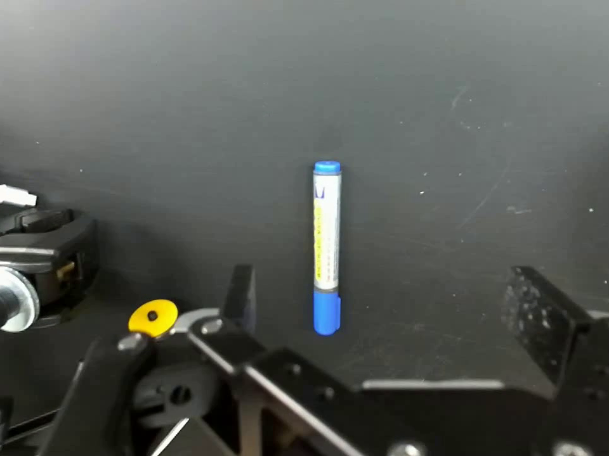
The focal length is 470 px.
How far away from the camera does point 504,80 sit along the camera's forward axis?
1.006 ft

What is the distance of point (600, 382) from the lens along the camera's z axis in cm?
9.0

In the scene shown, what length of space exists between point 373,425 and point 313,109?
26.1 cm

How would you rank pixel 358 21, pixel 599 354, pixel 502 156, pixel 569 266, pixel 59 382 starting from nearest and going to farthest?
pixel 599 354 < pixel 358 21 < pixel 502 156 < pixel 569 266 < pixel 59 382

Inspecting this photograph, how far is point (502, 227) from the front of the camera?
33.7 cm

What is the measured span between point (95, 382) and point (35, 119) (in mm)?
279

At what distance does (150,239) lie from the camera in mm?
338

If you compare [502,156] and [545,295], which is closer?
[545,295]

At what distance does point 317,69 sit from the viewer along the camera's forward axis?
0.303 m

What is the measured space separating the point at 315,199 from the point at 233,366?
8.79 inches

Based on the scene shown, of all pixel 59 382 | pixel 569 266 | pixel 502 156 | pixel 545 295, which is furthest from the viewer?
pixel 59 382

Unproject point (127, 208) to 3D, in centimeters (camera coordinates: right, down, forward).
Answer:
(-12.6, -1.4, 33.1)

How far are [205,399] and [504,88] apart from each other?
0.281 metres

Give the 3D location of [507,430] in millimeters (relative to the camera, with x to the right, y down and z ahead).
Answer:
(37, 37, 85)

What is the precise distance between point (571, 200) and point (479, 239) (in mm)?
67

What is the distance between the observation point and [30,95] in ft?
1.006

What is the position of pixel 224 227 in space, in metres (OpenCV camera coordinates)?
(-0.058, -0.001, 0.335)

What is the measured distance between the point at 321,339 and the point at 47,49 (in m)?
0.279

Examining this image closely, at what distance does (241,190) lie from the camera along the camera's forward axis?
32.7cm

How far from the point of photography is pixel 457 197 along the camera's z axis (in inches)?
12.98

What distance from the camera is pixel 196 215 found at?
0.332 m

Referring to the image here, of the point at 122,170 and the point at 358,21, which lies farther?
the point at 122,170
